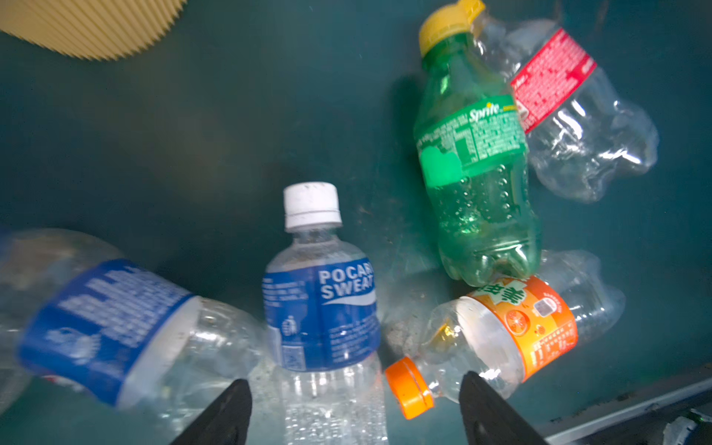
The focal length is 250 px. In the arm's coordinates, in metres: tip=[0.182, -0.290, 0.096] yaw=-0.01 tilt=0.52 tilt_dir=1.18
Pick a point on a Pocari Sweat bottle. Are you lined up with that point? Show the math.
Pocari Sweat bottle: pixel (320, 308)
Where the gripper would land: (337, 359)
Gap right in the image ≈ -0.007 m
Gap up in the image ≈ 0.023 m
Image right, in the arm's axes = (cos(yaw), sin(yaw)) = (cos(-0.01), sin(-0.01)) = (1.000, -0.010)
Image up, in the arm's axes = (-sin(yaw), cos(yaw)) = (0.010, 1.000)
Move = gap right · image right + gap up · image up = -0.007 · (1.000, -0.010) + 0.023 · (0.010, 1.000) = (-0.007, 0.023) m
Target = tip + move = (0.182, -0.290) + (-0.007, 0.023) = (0.175, -0.267) m
Length of the move = √((-0.007)² + 0.023²) = 0.024 m
Lined up (within 0.02 m)? 0.024 ≥ 0.02, so no
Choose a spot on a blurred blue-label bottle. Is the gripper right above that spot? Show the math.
Blurred blue-label bottle: pixel (108, 327)
Where the gripper would land: (337, 359)
Gap right in the image ≈ -0.096 m
Gap up in the image ≈ 0.019 m
Image right, in the arm's axes = (cos(yaw), sin(yaw)) = (cos(-0.01), sin(-0.01)) = (1.000, -0.010)
Image up, in the arm's axes = (-sin(yaw), cos(yaw)) = (0.010, 1.000)
Move = gap right · image right + gap up · image up = -0.096 · (1.000, -0.010) + 0.019 · (0.010, 1.000) = (-0.096, 0.020) m
Target = tip + move = (0.182, -0.290) + (-0.096, 0.020) = (0.086, -0.270) m
Length of the move = √((-0.096)² + 0.020²) = 0.098 m
Lined up (within 0.02 m)? 0.098 ≥ 0.02, so no
